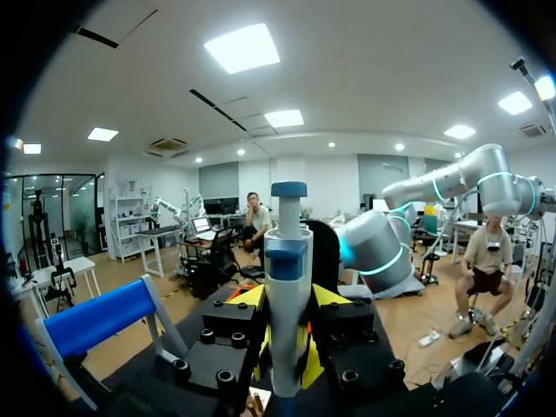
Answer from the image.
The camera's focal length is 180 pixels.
Q1. Find the distance between the surface at column 419, row 134 and the camera.
[a] 5.86 m
[b] 3.05 m
A1. [b] 3.05 m

Q2. I'd like to know how much farther the surface at column 131, row 195 is than the surface at column 360, row 83 from where the camera is.
[a] 0.77 m
[b] 1.57 m
A2. [b] 1.57 m

Q3. How far away from the viewer does the surface at column 266, row 229 sit?
[a] 12.37 m
[b] 2.67 m
[c] 5.75 m
A3. [b] 2.67 m

